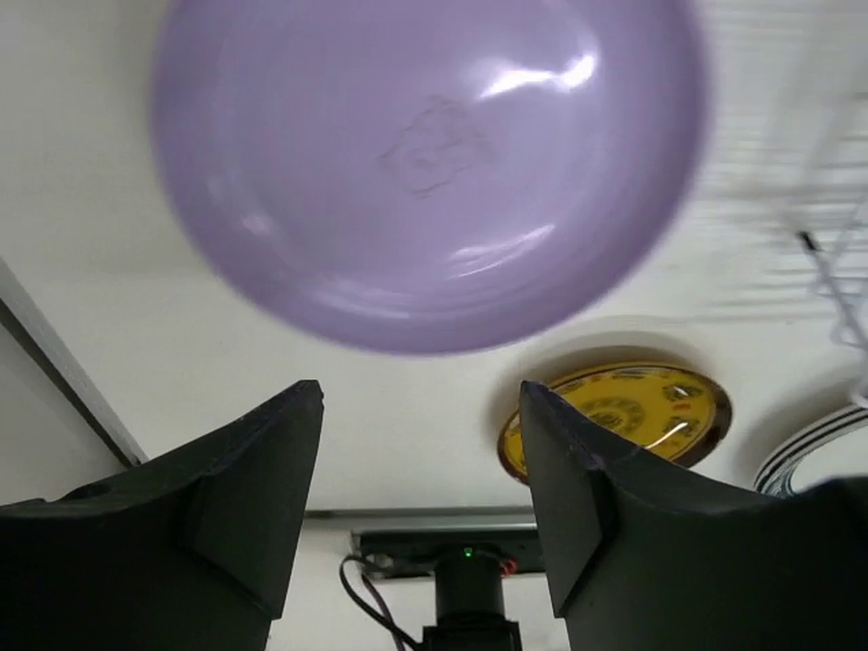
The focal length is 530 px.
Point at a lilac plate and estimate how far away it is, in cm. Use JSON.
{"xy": [421, 175], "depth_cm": 22.5}
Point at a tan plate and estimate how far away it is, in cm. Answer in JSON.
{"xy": [665, 407], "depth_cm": 34.4}
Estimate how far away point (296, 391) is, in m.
0.132
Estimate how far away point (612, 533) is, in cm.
6.8
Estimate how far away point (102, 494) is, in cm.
7.2
